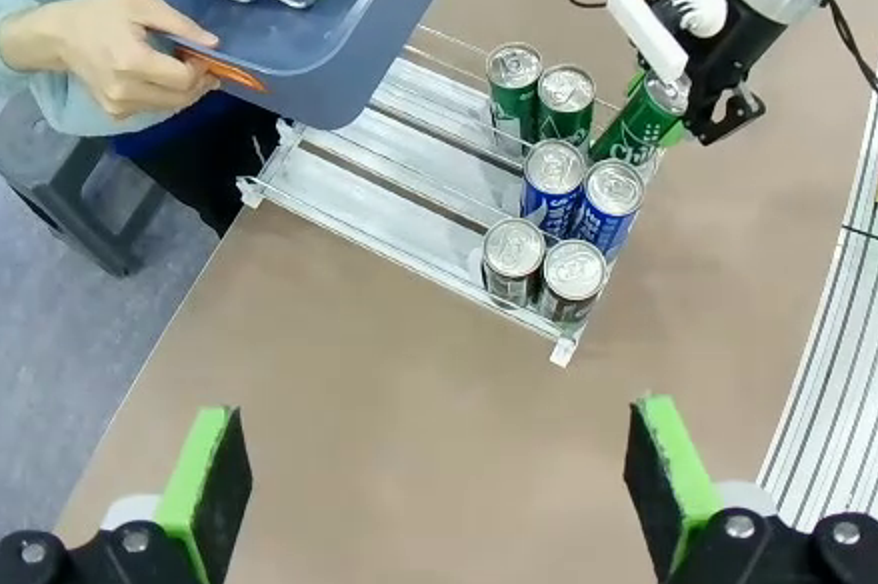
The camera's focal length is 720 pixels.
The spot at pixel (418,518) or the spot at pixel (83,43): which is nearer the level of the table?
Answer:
The spot at pixel (418,518)
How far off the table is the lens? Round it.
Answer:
Approx. 0.69 metres
